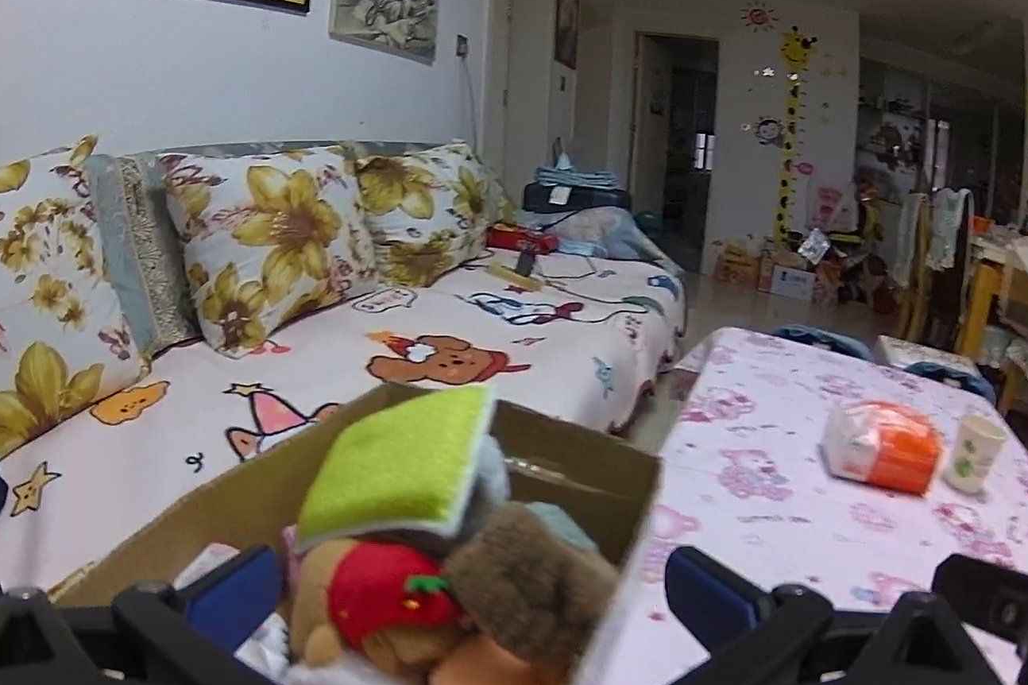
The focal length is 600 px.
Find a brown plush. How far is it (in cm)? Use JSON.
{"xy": [539, 595], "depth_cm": 20.5}
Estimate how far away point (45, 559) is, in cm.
43.2
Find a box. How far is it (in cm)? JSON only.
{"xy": [596, 477], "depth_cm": 36.3}
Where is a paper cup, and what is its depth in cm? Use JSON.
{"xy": [979, 437], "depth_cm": 45.5}
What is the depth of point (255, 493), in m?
0.30
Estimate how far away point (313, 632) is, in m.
0.25
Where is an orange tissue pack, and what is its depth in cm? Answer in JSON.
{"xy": [883, 444], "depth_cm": 47.7}
